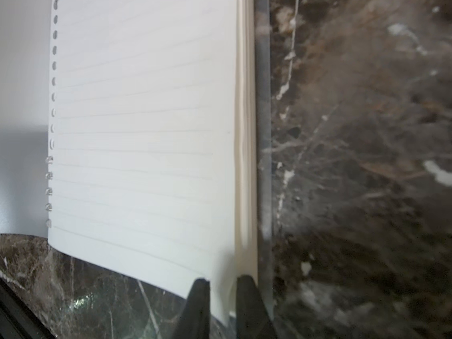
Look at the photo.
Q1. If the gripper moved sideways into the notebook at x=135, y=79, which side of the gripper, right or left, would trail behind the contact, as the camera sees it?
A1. Right.

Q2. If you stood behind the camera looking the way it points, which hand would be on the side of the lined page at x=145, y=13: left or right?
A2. Left.

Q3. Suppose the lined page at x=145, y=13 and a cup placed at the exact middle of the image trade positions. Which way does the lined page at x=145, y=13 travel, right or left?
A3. Right.

